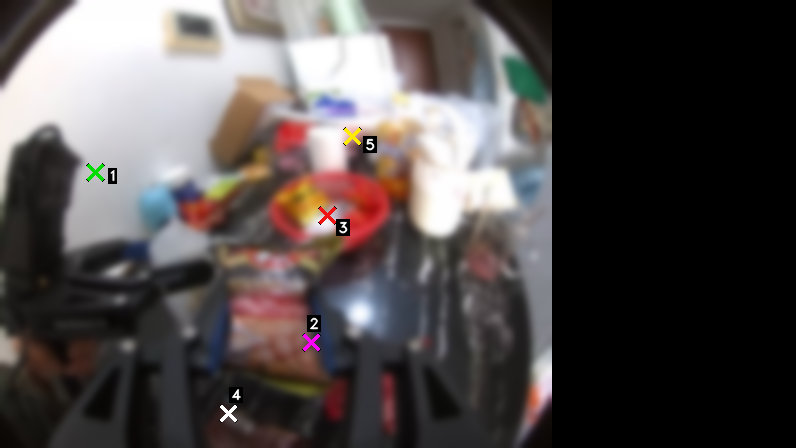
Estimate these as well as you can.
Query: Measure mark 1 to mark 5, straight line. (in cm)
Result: 66.0 centimetres
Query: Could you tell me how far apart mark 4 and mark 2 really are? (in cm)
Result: 14.9 centimetres
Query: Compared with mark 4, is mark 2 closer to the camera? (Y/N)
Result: Y
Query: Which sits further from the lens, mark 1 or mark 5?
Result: mark 5
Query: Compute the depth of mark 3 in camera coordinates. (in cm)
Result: 31.7 centimetres
